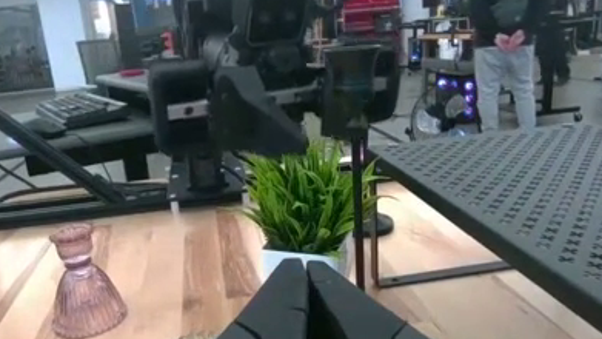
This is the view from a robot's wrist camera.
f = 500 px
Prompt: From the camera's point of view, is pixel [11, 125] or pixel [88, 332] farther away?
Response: Pixel [11, 125]

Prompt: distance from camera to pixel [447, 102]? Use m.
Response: 3.571m

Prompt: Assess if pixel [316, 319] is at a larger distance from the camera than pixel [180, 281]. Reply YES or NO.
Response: NO

